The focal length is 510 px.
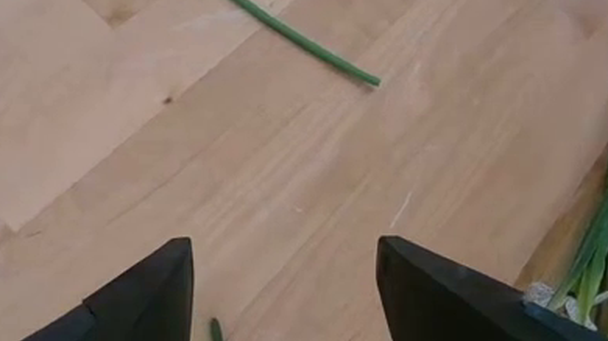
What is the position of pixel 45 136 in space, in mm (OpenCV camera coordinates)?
(-118, -16, 217)

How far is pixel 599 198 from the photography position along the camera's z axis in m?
0.314

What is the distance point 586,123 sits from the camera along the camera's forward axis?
0.329 m

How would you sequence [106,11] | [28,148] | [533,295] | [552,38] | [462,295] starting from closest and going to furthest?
[462,295], [28,148], [106,11], [533,295], [552,38]

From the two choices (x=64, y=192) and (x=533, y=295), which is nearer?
(x=64, y=192)

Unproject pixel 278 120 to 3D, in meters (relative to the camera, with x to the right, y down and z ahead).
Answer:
(-0.014, -0.025, 0.259)

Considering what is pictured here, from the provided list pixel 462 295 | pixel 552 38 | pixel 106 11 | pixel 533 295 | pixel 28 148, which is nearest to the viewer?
pixel 462 295

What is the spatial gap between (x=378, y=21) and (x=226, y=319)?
0.609 ft

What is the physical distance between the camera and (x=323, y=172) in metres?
0.260

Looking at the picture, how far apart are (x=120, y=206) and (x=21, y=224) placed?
0.043 m

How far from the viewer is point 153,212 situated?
0.224 metres

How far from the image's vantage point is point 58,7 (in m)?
0.235

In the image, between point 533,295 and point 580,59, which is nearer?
point 533,295

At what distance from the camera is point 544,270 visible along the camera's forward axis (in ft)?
0.944

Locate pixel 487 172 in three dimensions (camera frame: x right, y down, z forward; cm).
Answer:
(9.9, 0.1, 29.4)

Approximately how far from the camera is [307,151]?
0.852 ft

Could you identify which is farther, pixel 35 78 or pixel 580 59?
pixel 580 59

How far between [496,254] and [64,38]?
24.7 centimetres

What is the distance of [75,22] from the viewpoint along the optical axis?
0.236 m

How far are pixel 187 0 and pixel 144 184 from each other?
10.2 centimetres

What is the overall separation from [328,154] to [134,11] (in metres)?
0.122

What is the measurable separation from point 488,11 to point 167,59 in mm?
202

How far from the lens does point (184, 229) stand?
0.227 metres
